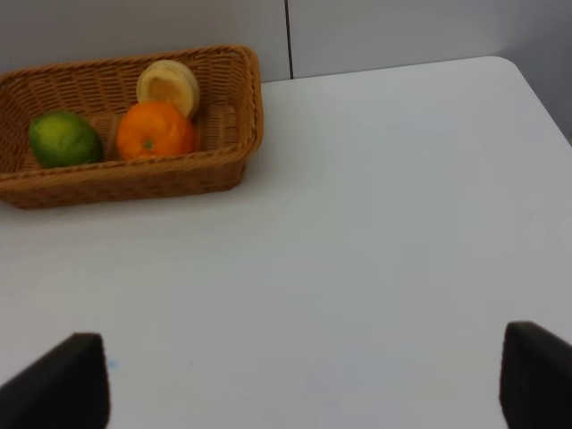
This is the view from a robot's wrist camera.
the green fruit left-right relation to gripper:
Left
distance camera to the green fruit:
501 mm
